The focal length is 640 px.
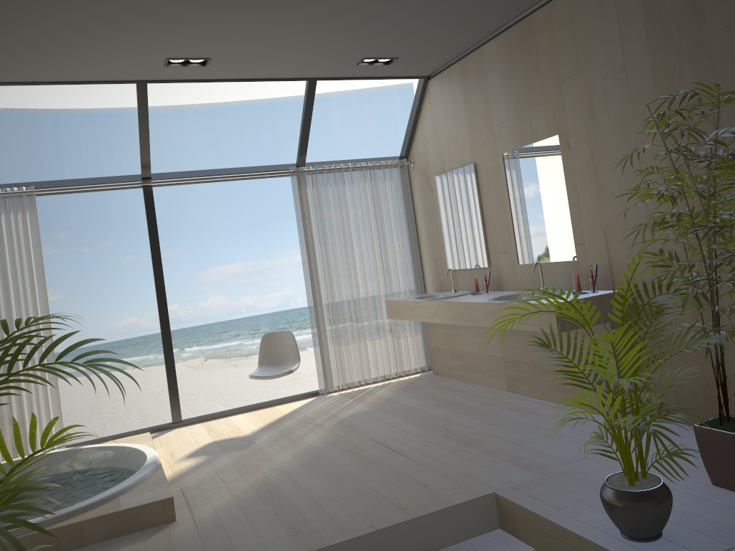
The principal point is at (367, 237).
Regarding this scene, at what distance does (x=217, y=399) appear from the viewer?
50.5 feet

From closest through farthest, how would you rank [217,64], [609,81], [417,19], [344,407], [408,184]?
[609,81], [417,19], [217,64], [344,407], [408,184]

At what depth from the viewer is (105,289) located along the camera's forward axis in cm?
1467

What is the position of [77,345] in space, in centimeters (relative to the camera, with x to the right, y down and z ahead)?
(-85, 32, 186)

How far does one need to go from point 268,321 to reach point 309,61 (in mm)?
11605

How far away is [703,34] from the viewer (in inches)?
128

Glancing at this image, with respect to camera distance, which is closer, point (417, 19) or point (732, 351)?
point (732, 351)

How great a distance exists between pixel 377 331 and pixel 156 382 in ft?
34.8

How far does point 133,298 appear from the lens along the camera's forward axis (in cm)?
1490

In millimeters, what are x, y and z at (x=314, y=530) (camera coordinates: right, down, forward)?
(-243, 1331, 2884)

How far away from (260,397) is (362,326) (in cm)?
1054

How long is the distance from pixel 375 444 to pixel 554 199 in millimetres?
2060

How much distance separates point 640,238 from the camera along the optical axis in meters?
3.77

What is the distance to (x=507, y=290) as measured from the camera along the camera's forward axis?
506 cm

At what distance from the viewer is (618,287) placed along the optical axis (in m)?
2.27

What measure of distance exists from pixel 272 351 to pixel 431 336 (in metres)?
1.55

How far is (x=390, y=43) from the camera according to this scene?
4.74m

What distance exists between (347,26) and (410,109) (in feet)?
40.7

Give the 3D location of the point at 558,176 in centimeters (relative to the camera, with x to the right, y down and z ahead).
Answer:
(132, -42, 437)

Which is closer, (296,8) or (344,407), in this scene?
(296,8)

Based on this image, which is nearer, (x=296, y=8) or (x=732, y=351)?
(x=732, y=351)

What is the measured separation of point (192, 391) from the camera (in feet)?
49.9

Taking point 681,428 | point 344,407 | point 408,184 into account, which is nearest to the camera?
point 681,428
